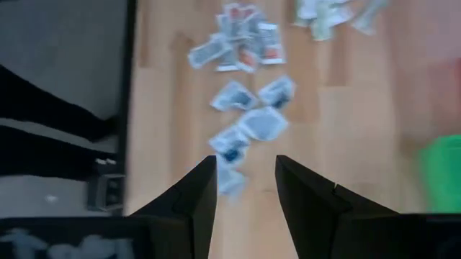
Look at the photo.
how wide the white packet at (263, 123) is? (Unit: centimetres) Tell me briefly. Around 5.0 centimeters across.
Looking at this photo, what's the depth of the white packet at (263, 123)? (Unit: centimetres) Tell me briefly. 31.9 centimeters or so.
